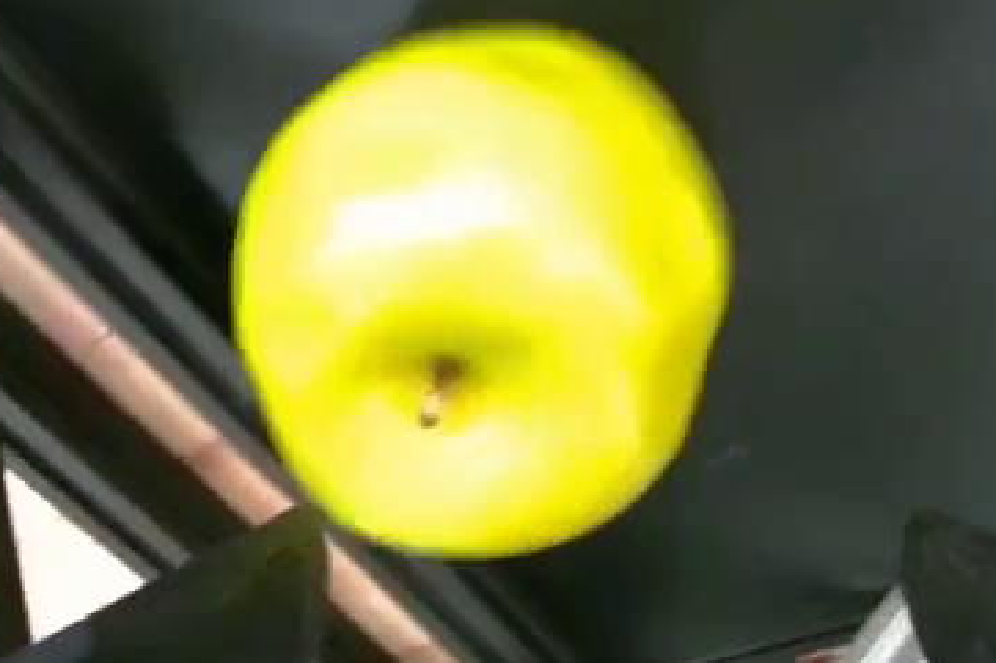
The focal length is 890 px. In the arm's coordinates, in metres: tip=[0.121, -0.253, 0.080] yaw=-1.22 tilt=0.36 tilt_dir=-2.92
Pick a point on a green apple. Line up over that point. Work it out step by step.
Green apple: pixel (480, 259)
Spot straight below the gripper: (618, 446)
Error right in the image ≈ -0.018 m
Error up in the image ≈ 0.028 m
Image right, in the arm's axes = (cos(yaw), sin(yaw)) = (cos(-1.22), sin(-1.22)) = (0.344, -0.939)
Image up, in the arm's axes = (-sin(yaw), cos(yaw)) = (0.939, 0.344)
Move = error right · image right + error up · image up = -0.018 · (0.344, -0.939) + 0.028 · (0.939, 0.344) = (0.020, 0.027) m
Target = tip + move = (0.121, -0.253) + (0.020, 0.027) = (0.141, -0.226) m
Length of the move = √(0.020² + 0.027²) = 0.034 m
Lined up before moving (within 0.02 m)? 0.034 ≥ 0.02, so no
